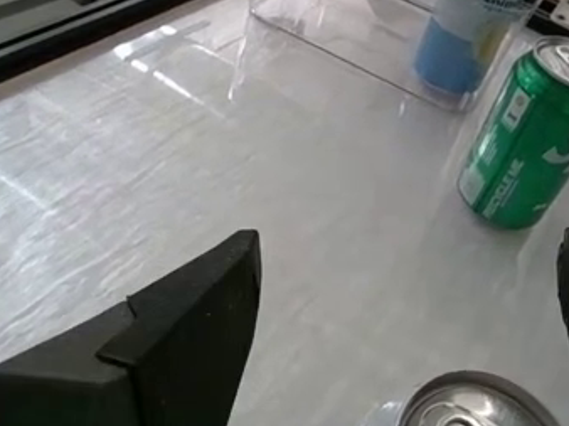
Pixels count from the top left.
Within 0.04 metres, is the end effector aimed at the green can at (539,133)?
No.

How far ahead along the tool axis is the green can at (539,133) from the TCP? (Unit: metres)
Around 0.214 metres.

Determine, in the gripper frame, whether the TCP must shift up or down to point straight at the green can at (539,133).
Down.

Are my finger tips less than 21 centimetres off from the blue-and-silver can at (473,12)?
No.

